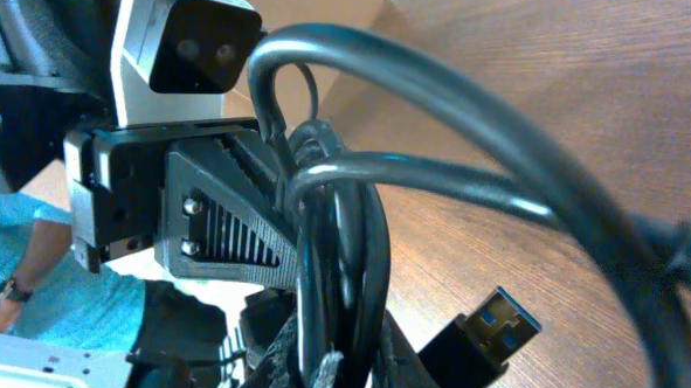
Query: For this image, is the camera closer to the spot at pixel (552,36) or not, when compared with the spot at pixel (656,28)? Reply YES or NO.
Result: NO
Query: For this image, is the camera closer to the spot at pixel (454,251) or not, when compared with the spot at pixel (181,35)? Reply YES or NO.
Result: NO
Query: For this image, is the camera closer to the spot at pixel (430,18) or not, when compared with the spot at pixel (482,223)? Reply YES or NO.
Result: NO
